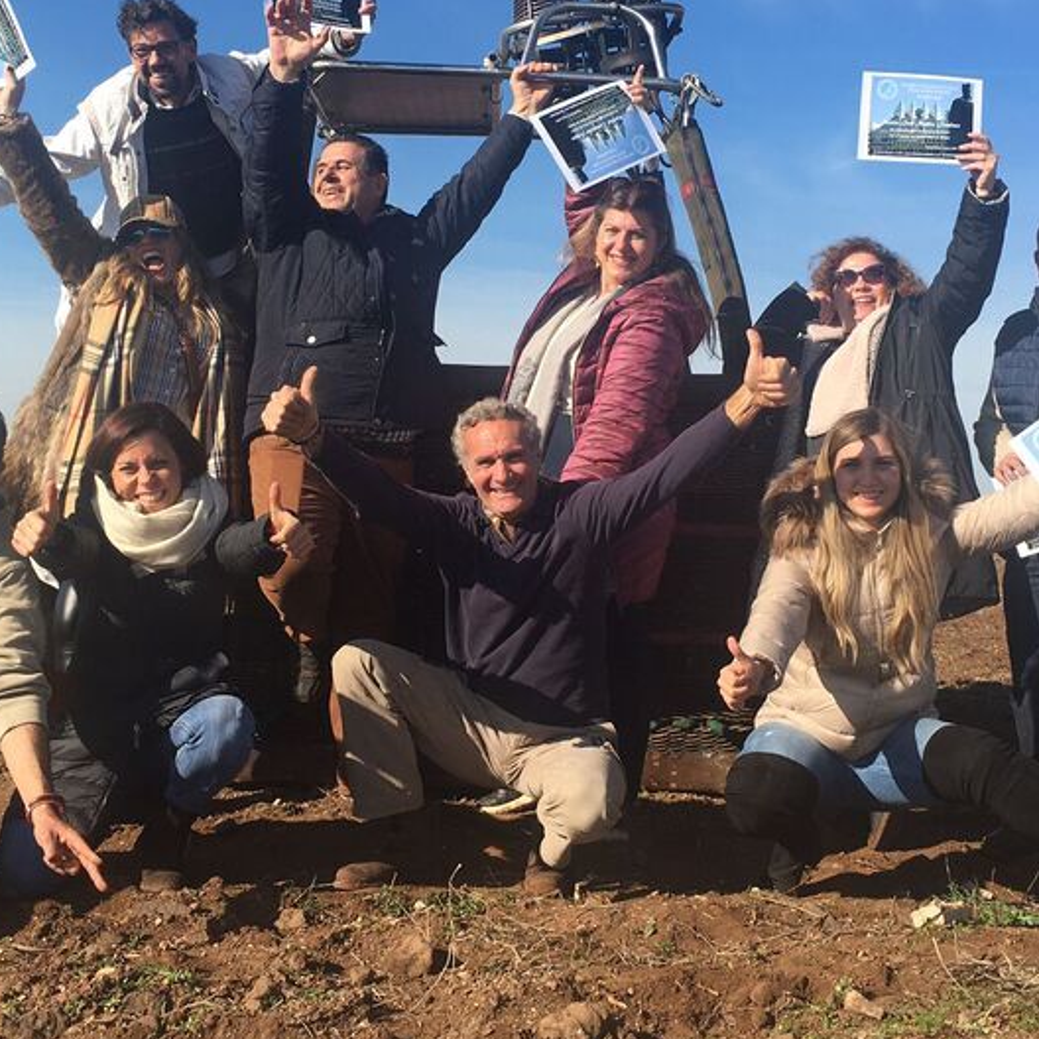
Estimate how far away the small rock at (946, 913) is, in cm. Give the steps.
Opposite edges: (909, 916), (975, 911)
Real size ≈ 17.8 cm
Size in the image = √((975 − 909)² + (916 − 911)²) = 66 px
Focal length ≈ 1400 px
Distance from the camera = focal length × real size / size in the image = 1400 × 17.8 / 66 = 377.6 cm
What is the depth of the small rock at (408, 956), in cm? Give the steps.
Opposite edges: (382, 957), (443, 957)
Real size ≈ 14.9 cm
Size in the image = 443 − 382 = 61 px
Distance from the camera = focal length × real size / size in the image = 1400 × 14.9 / 61 = 342.0 cm
